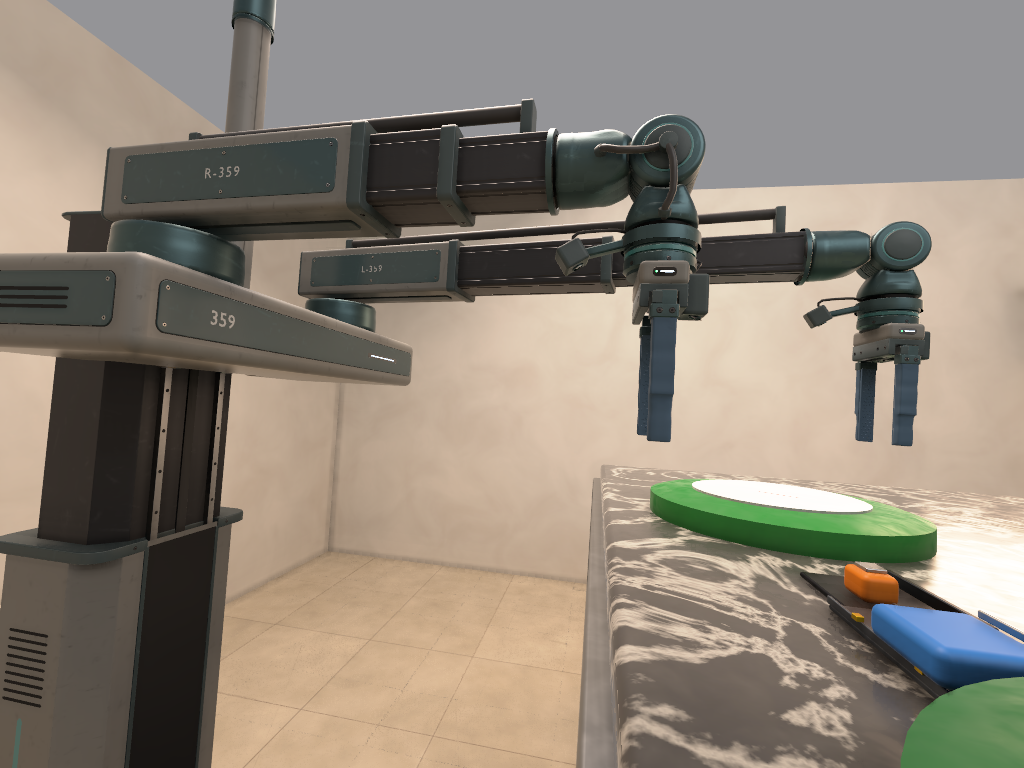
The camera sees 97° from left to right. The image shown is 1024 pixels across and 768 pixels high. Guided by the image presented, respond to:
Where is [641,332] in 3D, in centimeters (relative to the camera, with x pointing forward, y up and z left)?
(45.4, 5.2, -13.0)

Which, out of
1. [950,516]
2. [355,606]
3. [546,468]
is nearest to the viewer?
[950,516]

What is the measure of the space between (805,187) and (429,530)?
130.43 inches

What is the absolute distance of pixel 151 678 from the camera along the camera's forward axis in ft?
2.18

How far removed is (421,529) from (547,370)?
55.74 inches

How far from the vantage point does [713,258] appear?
2.087ft

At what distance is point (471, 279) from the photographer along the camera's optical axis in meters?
0.75

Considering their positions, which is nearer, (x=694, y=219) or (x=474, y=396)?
(x=694, y=219)

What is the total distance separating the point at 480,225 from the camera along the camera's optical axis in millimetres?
3200

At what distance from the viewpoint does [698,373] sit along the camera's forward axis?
287.2cm

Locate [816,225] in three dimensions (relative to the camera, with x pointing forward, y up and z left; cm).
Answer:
(279.3, 98.2, -188.7)

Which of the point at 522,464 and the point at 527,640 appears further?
the point at 522,464

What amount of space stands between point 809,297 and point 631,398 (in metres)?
1.24

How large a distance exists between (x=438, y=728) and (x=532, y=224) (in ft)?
9.23

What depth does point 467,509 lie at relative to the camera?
310.0cm

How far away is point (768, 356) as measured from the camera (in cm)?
280.1

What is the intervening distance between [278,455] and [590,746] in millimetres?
2762

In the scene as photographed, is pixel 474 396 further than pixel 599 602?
Yes

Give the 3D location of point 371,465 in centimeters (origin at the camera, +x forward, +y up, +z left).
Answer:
(325.0, -58.8, 101.3)

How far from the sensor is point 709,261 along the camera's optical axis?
2.091 feet

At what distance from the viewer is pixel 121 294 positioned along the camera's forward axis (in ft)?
1.27

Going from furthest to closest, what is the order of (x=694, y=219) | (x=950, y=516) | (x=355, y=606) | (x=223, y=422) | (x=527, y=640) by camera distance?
(x=355, y=606) → (x=527, y=640) → (x=950, y=516) → (x=223, y=422) → (x=694, y=219)

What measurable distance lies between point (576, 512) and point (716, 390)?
118.9 cm
